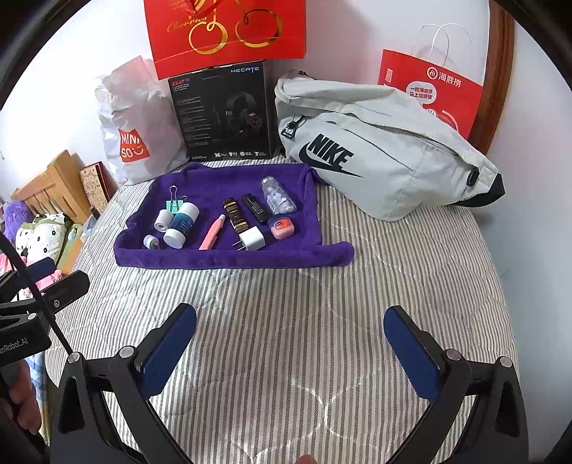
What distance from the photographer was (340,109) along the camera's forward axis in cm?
33.5

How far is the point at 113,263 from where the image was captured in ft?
1.05

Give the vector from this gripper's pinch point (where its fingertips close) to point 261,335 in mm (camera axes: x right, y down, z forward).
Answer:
(-36, 78, 123)

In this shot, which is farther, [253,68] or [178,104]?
[178,104]

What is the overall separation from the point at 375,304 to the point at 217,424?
253mm

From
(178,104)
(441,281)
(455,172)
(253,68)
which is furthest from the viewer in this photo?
(178,104)

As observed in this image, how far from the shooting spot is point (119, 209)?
1.352 feet

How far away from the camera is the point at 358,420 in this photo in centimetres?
18.0

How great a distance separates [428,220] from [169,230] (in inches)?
18.15

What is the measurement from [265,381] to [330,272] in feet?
0.56

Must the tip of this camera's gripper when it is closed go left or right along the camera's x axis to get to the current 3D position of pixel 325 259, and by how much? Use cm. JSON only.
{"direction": "right", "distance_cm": 4.4}

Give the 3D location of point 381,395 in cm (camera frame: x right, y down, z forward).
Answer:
(10.7, 18.0, 19.7)

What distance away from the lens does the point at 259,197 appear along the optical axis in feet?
1.29

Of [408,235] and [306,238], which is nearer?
[306,238]

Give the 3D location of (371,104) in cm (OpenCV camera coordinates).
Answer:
(13.6, -23.1, 29.7)

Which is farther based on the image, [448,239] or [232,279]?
[448,239]

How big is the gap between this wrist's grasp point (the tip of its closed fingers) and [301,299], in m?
0.16

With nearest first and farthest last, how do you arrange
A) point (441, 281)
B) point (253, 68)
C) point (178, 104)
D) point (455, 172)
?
1. point (455, 172)
2. point (441, 281)
3. point (253, 68)
4. point (178, 104)

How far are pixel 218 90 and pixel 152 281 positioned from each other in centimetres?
38.0

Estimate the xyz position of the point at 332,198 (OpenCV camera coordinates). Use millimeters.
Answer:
(78, -81, 398)

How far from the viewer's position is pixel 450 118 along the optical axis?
1.061 ft

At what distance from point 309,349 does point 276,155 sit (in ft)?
1.41

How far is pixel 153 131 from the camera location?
36.3 cm

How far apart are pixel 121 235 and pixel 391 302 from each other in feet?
1.47

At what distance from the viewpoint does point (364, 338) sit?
24.5 cm

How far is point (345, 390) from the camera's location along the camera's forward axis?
20.5 centimetres

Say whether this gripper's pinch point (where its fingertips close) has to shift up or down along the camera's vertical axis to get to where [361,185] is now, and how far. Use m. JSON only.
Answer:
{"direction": "up", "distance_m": 0.130}
